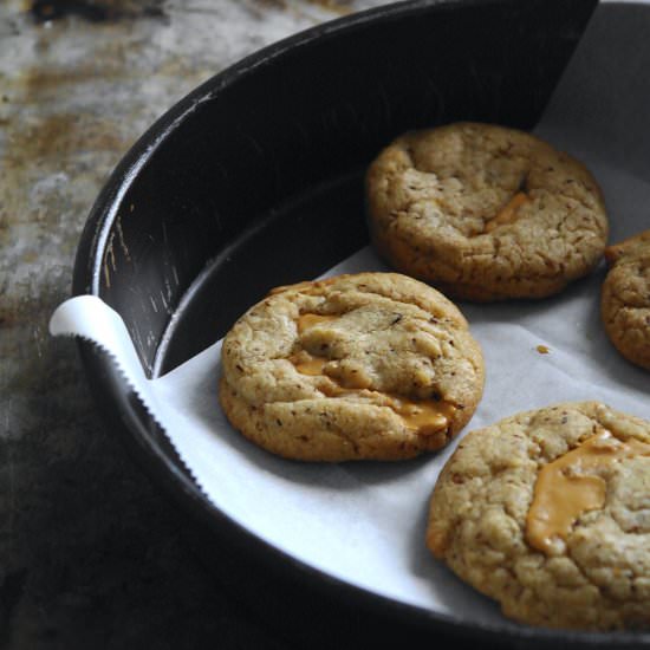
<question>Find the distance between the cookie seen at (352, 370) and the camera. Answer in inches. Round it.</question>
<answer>16 inches.</answer>
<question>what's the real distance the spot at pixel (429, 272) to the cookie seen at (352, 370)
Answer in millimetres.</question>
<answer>58 millimetres.</answer>
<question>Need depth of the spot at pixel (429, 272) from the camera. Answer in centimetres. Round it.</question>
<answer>46 centimetres.</answer>
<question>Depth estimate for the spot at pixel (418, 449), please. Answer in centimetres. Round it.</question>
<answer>41 centimetres.</answer>
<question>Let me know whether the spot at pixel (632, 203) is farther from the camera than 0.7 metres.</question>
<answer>Nope.</answer>
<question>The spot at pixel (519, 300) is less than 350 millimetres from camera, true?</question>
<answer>Nope.</answer>
